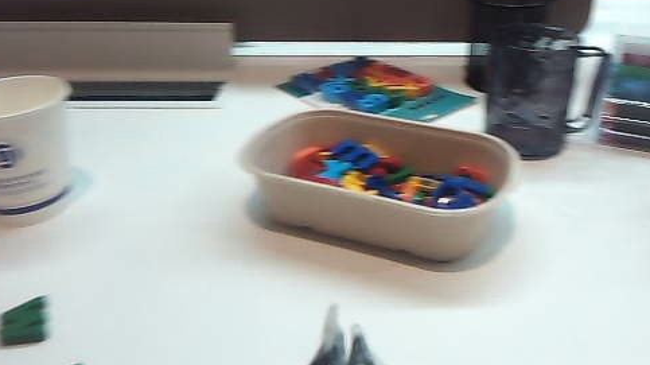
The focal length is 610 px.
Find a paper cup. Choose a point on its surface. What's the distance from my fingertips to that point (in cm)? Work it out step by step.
Where the fingertips would meet: pixel (344, 345), depth ≈ 9.6 cm
Paper cup: pixel (15, 115), depth ≈ 38.2 cm
Ahead = object depth - fingertip depth = 38.2 - 9.6 = 28.6 cm
Right of the fingertips ≈ -23.1 cm
Down from the fingertips ≈ -3.2 cm
Distance = sqrt(ahead^2 + right^2 + down^2) = sqrt(28.6^2 + (-23.1)^2 + (-3.2)^2) = 36.9 cm
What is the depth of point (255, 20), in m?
0.71
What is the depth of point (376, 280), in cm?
37.0
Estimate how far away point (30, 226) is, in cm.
41.7
